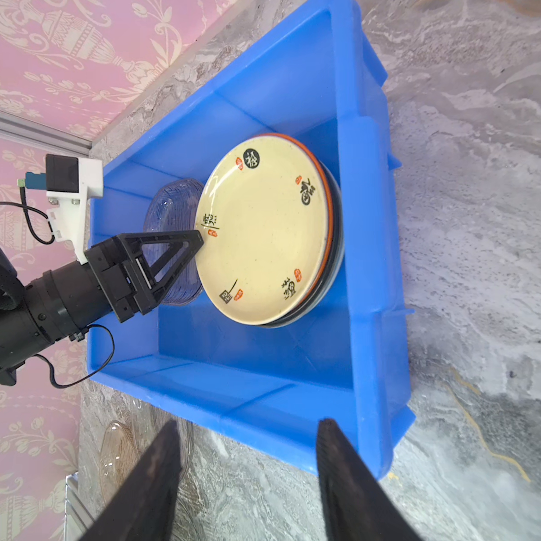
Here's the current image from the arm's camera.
Q1. in the photo, which way should the gripper shift sideways to get in line with the cream plate at (263,211)? Format: JSON
A1. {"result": "right"}

Q2. Can you tell me whether the blue plastic bin at (254,382) is more than 18 inches from the gripper's fingertips in a straight line? Format: JSON
A2. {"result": false}

Q3. Hey, in this wrist-cam shot, is the cream plate at (263,211) down or up from the blue plastic bin at (254,382)? Format: JSON
A3. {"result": "up"}

